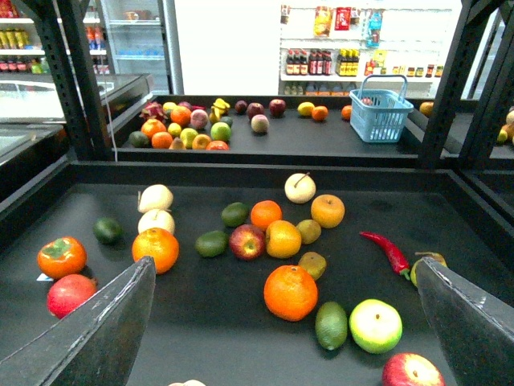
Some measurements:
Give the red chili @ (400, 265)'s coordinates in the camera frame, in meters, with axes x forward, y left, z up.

(0.679, -0.307, -0.147)

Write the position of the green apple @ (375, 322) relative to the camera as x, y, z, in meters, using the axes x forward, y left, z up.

(0.532, -0.199, -0.209)

